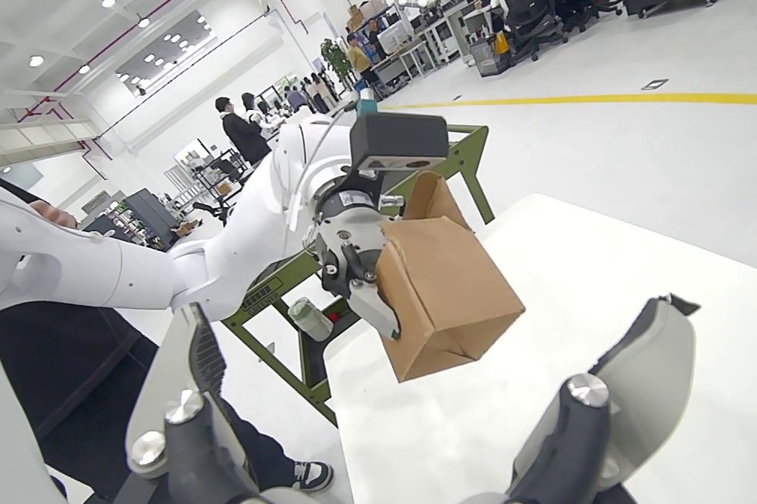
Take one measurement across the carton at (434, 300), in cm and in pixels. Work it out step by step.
True size ≈ 12.6 cm
Endpoints: (385, 222), (472, 361)
Size in the image = √((472 - 385)² + (361 - 222)²) = 164 px
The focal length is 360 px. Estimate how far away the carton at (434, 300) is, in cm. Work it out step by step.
Distance from the camera = focal length · true size / size in the image = 360 · 12.6 / 164 = 27.7 cm
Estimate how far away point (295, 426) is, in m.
1.547
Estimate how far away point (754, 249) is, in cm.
105.6
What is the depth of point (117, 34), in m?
5.299
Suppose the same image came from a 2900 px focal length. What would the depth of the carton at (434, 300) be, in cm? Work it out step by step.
Distance from the camera = focal length · true size / size in the image = 2900 · 12.6 / 164 = 222.8 cm
